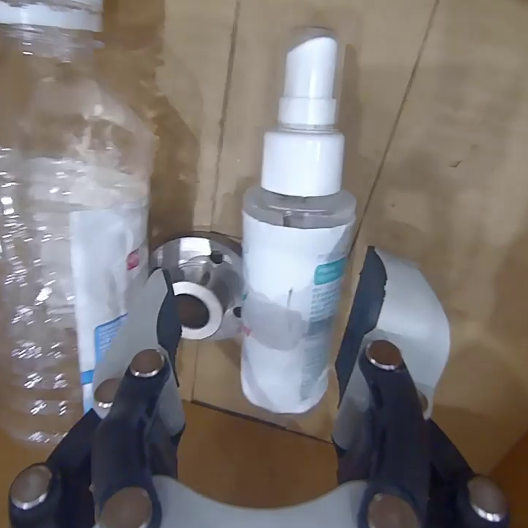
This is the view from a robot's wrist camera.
Can you tell whether the spray bottle @ 290,284 is broader than 6 cm? Return a boolean.

false

How long is it, the spray bottle @ 290,284, in cm? No need to be exact.

around 13 cm

From the camera, how far is the spray bottle @ 290,284, in cm? No need to be exact.

around 12 cm

Checking: how far is the small metal flange @ 197,292 from my camera right now, in cm? No need to be exact.

around 14 cm

